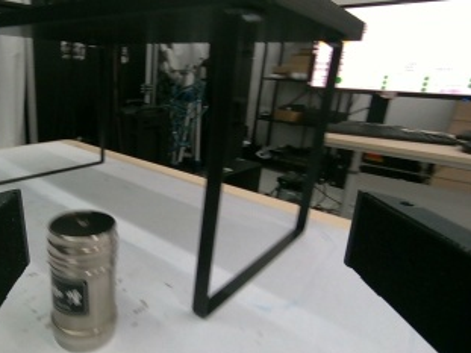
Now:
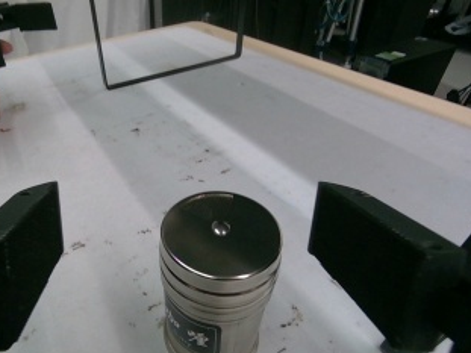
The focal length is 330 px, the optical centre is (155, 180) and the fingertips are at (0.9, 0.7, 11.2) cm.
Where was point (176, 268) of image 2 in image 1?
[57, 241]
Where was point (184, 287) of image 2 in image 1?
[63, 252]
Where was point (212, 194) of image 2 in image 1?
[79, 211]
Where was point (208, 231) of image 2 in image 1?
[76, 224]
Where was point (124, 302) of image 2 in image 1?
[18, 318]
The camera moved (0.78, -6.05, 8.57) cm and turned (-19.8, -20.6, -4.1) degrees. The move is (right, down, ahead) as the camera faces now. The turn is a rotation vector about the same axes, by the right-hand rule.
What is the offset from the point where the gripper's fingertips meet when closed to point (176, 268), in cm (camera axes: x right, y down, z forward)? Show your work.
In image 1: (57, 241)
Lens distortion: small
With the camera's turn undone = (57, 241) rotated by (19.8, 20.6, 4.1) degrees = (180, 122)
Shift in y = 122 - 268 = -146 px
Pixels from centre = 122 - 180 = -58 px
Depth = (focal length * move down - pixels from centre * move ahead) / shift = (330 * (-6.05) - (-58) * 8.57) / (-146) = (-1996.5 - (-497.06)) / (-146) = -1499.44 / (-146) = 10.3 cm
Right of the camera = (x - centre x) * depth / focal length = (176 - 155) * 10.3 / 330 = 0.7 cm
Down from the camera = (y - centre y) * depth / focal length = (268 - 180) * 10.3 / 330 = 2.7 cm
Offset = (right, down, depth) - fingertips = (0.7, 2.7, 10.3) - (0.9, 0.7, 11.2) = (-0.2, 2.0, -0.9) cm
Would closing now pinch that exact spot? maybe
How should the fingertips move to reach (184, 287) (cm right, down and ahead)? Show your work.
In image 1: (63, 252)
Lens distortion: small
With the camera's turn undone = (63, 252) rotated by (19.8, 20.6, 4.1) degrees = (185, 133)
Shift in y = 133 - 287 = -154 px
Pixels from centre = 133 - 180 = -47 px
Depth = (focal length * move down - pixels from centre * move ahead) / shift = (330 * (-6.05) - (-47) * 8.57) / (-154) = (-1996.5 - (-402.79)) / (-154) = -1593.71 / (-154) = 10.3 cm
Right of the camera = (x - centre x) * depth / focal length = (184 - 155) * 10.3 / 330 = 0.9 cm
Down from the camera = (y - centre y) * depth / focal length = (287 - 180) * 10.3 / 330 = 3.3 cm
Offset = (right, down, depth) - fingertips = (0.9, 3.3, 10.3) - (0.9, 0.7, 11.2) = (0.0, 2.6, -0.9) cm
Would closing now pinch that exact spot? no
